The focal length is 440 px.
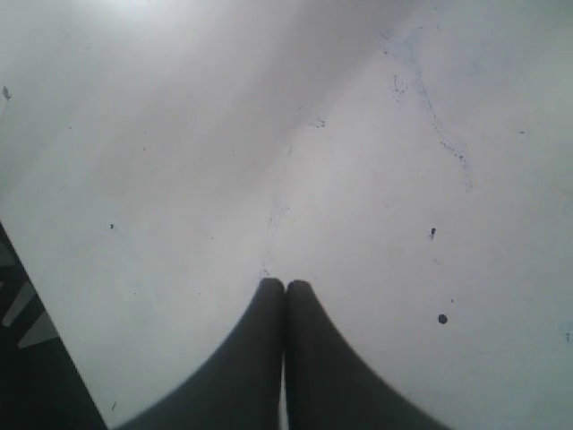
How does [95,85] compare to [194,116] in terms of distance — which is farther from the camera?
[95,85]

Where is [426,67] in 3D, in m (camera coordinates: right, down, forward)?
(0.083, -0.076, 0.262)

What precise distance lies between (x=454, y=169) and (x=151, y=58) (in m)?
0.256

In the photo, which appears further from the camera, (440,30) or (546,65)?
(440,30)

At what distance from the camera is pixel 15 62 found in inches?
17.55

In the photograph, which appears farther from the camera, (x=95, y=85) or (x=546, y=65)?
(x=95, y=85)

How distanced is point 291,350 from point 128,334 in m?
0.240

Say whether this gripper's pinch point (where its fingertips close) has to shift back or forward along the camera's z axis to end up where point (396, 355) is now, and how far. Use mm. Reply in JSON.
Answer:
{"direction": "forward", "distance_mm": 103}

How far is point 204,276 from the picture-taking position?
0.931 ft

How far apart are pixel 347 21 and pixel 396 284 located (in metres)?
0.175

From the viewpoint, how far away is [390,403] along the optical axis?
0.066 metres

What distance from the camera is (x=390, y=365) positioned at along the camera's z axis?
223 mm

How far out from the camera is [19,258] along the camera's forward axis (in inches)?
14.29

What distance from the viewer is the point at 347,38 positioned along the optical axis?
291 mm

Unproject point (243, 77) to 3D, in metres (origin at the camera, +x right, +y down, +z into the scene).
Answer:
(-0.031, -0.085, 0.318)

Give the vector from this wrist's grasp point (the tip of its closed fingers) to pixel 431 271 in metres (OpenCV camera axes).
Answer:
(0.076, 0.007, 0.108)

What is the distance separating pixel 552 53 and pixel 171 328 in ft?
0.889

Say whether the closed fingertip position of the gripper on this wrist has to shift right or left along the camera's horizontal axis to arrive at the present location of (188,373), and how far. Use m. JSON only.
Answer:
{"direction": "left", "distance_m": 0.058}

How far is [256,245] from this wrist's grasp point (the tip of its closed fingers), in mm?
155

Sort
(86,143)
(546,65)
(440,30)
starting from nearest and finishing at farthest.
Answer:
(546,65), (440,30), (86,143)

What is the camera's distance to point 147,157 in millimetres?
335

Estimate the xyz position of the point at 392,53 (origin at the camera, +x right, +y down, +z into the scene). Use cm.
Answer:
(6.6, -8.8, 27.4)

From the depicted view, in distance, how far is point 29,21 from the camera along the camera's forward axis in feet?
1.500

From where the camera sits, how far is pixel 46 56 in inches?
16.78

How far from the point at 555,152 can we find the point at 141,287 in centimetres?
26.0

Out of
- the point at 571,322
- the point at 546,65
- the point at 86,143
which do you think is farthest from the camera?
the point at 86,143
